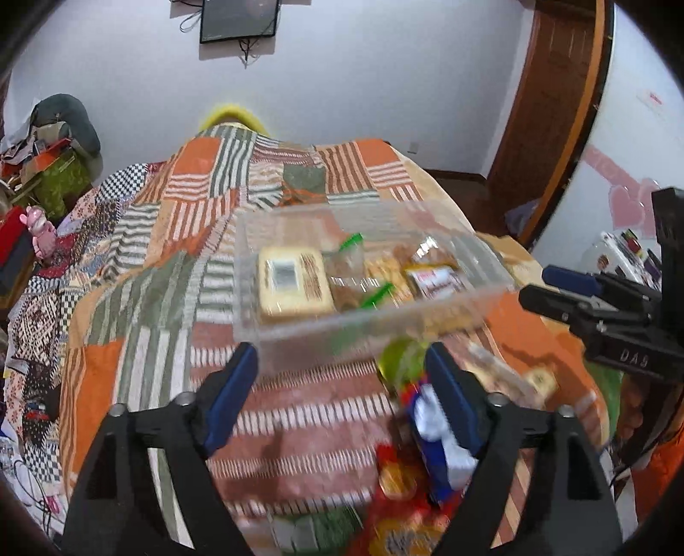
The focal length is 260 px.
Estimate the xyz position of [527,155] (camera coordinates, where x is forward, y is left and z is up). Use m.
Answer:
(1.538, -1.468, 0.966)

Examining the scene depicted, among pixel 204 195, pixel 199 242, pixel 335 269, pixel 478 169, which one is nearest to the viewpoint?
pixel 335 269

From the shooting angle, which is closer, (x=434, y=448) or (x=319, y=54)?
(x=434, y=448)

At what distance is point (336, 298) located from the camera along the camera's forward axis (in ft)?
0.74

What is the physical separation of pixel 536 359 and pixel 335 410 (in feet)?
0.77

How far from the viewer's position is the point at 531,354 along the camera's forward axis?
23.9 centimetres

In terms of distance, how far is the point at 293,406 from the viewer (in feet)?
0.63

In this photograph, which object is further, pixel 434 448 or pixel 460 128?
pixel 460 128

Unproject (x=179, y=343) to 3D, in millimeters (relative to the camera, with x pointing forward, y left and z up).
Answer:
(222, 164, -67)

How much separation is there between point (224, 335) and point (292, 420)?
111mm

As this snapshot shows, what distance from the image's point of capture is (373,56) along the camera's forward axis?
1152mm

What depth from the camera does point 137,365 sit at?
18.9 cm

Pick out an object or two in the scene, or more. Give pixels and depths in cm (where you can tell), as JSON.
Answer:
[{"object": "pale rectangular cake pack", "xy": [293, 286], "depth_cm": 19.6}, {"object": "clear plastic bin", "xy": [483, 265]}]

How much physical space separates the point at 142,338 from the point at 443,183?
7.217 feet

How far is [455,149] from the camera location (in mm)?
1843

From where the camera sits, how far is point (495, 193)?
1.99 m

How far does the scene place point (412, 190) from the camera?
1.993 feet

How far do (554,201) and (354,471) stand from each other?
57.11 inches
